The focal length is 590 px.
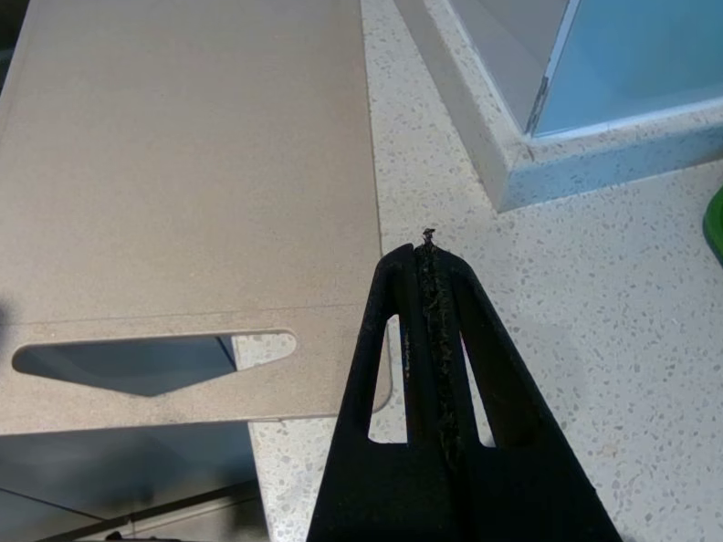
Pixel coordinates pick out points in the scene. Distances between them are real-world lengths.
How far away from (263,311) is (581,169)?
0.635ft

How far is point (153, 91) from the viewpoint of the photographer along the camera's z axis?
38.6 cm

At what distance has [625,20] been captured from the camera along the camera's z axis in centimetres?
26.1

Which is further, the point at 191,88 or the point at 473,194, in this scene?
the point at 191,88

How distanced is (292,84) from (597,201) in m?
0.204

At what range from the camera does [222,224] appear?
13.29 inches

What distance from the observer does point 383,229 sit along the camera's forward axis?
0.336 metres

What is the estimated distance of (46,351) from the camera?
1.026ft

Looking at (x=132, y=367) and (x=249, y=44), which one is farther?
(x=249, y=44)

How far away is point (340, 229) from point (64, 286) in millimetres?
155

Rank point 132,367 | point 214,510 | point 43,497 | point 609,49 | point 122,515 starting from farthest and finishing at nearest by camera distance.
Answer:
point 214,510 > point 122,515 > point 43,497 > point 132,367 > point 609,49

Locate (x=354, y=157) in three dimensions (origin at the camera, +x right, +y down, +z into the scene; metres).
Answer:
(-0.004, -0.068, 0.355)

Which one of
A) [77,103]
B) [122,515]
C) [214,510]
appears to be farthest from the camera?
[214,510]

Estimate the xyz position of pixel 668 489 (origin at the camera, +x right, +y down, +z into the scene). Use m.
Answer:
(0.143, 0.102, 0.269)

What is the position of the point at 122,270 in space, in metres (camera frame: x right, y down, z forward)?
(-0.132, 0.000, 0.326)

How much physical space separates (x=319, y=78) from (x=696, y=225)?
247 mm

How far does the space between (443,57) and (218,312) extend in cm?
20.1

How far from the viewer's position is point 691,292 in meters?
0.319

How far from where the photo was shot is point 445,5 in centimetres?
36.0

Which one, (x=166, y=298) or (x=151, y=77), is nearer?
(x=166, y=298)

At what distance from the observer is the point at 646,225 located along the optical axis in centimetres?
33.7

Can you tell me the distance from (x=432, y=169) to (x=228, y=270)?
0.134 m

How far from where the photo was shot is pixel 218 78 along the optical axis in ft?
1.276
